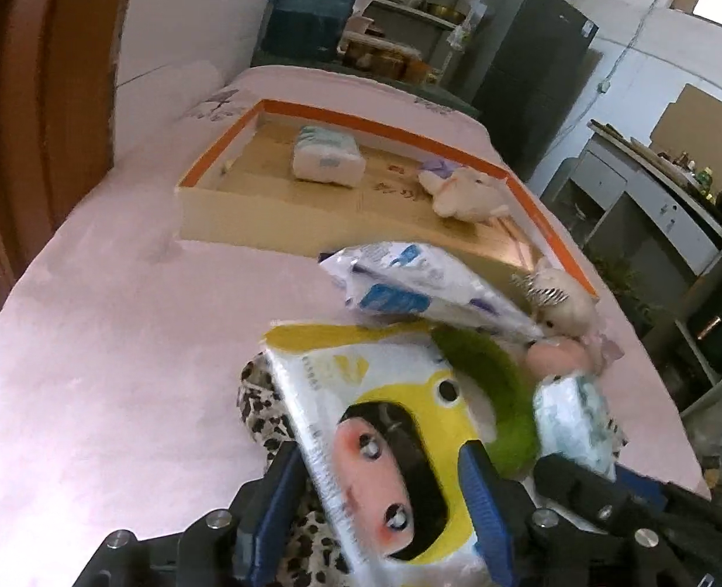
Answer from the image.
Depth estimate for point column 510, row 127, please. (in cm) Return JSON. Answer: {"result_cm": 211.6}
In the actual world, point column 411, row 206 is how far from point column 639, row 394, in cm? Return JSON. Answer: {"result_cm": 24.8}
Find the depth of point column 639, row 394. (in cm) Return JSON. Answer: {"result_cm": 22.2}
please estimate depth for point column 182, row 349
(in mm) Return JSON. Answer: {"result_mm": 139}
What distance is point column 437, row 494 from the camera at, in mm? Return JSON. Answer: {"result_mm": 97}
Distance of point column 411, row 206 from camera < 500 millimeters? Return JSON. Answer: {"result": true}
